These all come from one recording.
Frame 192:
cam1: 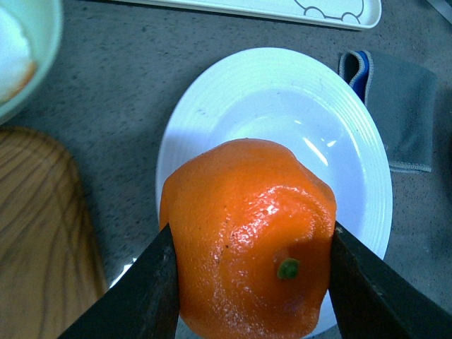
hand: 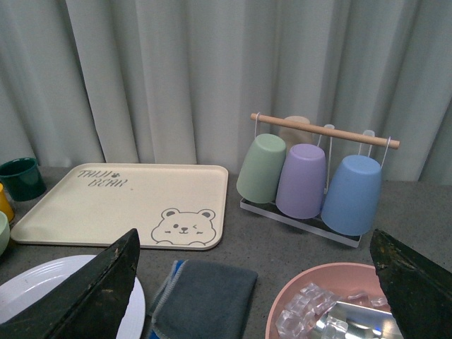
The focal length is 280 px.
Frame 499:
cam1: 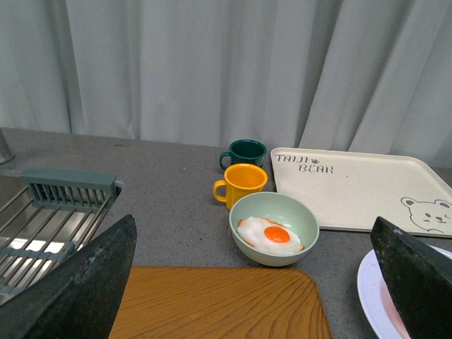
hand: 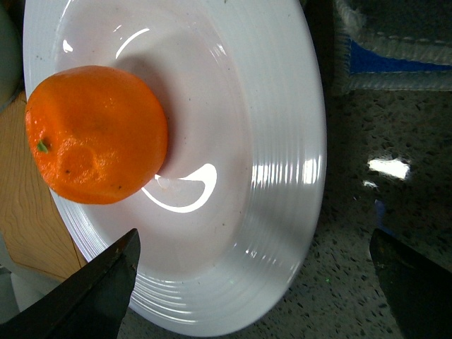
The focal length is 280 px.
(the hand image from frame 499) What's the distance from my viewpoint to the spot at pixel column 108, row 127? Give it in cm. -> It's roughly 12.9 cm from the lens.
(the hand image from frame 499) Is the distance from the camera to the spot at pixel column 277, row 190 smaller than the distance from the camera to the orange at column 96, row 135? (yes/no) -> yes
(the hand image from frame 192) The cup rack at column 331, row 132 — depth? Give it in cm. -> It's 47.5 cm away.
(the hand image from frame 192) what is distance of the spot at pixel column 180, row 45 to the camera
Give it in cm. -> I'd say 54.6 cm.
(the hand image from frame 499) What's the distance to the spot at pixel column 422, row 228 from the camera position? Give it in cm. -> 10.3 cm.
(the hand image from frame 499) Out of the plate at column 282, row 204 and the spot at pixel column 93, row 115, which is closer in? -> The plate at column 282, row 204 is closer.
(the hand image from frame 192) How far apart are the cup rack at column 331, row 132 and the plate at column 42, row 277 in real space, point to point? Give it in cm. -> Roughly 50.1 cm in a straight line.
